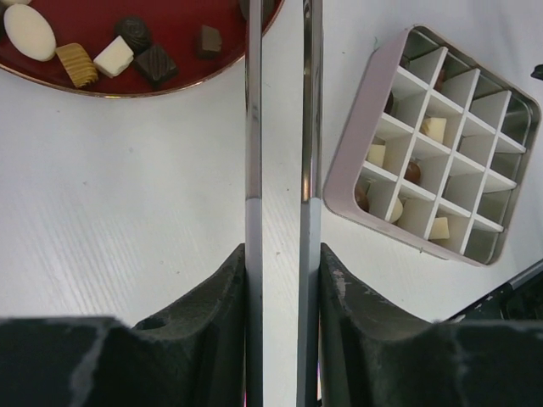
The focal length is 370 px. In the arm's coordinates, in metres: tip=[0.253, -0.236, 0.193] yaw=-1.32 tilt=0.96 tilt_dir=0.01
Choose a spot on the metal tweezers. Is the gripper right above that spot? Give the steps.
Metal tweezers: pixel (310, 203)
Going straight down, the gripper lands at: (218, 233)
Gap right in the picture ≈ -0.004 m
Gap up in the picture ≈ 0.017 m
Picture right, in the arm's axes = (cos(yaw), sin(yaw)) = (cos(-1.32), sin(-1.32)) = (0.248, -0.969)
Picture up, in the arm's axes = (-sin(yaw), cos(yaw)) = (0.969, 0.248)
Move = gap right · picture right + gap up · picture up = -0.004 · (0.248, -0.969) + 0.017 · (0.969, 0.248) = (0.015, 0.008) m
Goal = tip + move = (0.253, -0.236) + (0.015, 0.008) = (0.268, -0.228) m
Length of the move = √(0.015² + 0.008²) = 0.017 m
Lined up (within 0.02 m)? 0.017 < 0.02, so yes
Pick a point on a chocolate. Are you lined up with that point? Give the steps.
Chocolate: pixel (156, 67)
Going straight down, the gripper lands at: (218, 233)
Gap right in the picture ≈ -0.051 m
Gap up in the picture ≈ 0.132 m
Picture right, in the arm's axes = (cos(yaw), sin(yaw)) = (cos(-1.32), sin(-1.32)) = (0.248, -0.969)
Picture up, in the arm's axes = (-sin(yaw), cos(yaw)) = (0.969, 0.248)
Move = gap right · picture right + gap up · picture up = -0.051 · (0.248, -0.969) + 0.132 · (0.969, 0.248) = (0.115, 0.082) m
Goal = tip + move = (0.253, -0.236) + (0.115, 0.082) = (0.368, -0.154) m
Length of the move = √(0.115² + 0.082²) = 0.141 m
Lined up (within 0.02 m)? 0.141 ≥ 0.02, so no
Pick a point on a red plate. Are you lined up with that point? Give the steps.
Red plate: pixel (81, 19)
Going straight down, the gripper lands at: (218, 233)
Gap right in the picture ≈ -0.106 m
Gap up in the picture ≈ 0.169 m
Picture right, in the arm's axes = (cos(yaw), sin(yaw)) = (cos(-1.32), sin(-1.32)) = (0.248, -0.969)
Picture up, in the arm's axes = (-sin(yaw), cos(yaw)) = (0.969, 0.248)
Move = gap right · picture right + gap up · picture up = -0.106 · (0.248, -0.969) + 0.169 · (0.969, 0.248) = (0.137, 0.145) m
Goal = tip + move = (0.253, -0.236) + (0.137, 0.145) = (0.390, -0.091) m
Length of the move = √(0.137² + 0.145²) = 0.199 m
Lined up (within 0.02 m)? 0.199 ≥ 0.02, so no
